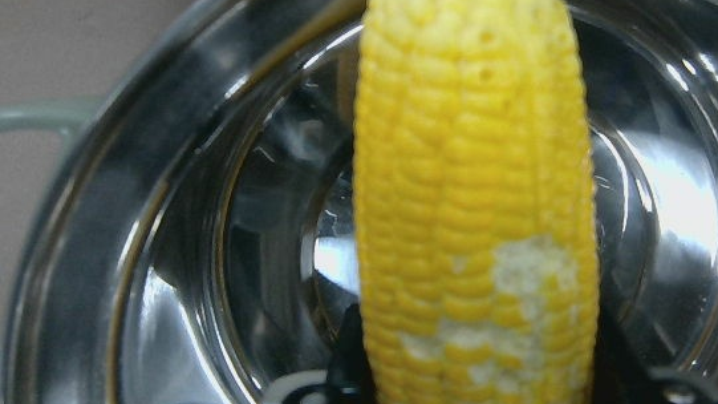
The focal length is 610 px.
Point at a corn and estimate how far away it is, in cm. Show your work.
Location: (473, 170)
Endpoints: (355, 122), (584, 109)
Apparent size = √((584 − 355)² + (122 − 109)²) = 229 px
Actual size ≈ 4.1 cm
Depth = focal length × actual size ÷ apparent size = 610 × 4.1 ÷ 229 = 10.9 cm
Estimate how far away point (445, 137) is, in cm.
10.2
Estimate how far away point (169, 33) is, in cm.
11.5
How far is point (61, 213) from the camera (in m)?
0.122
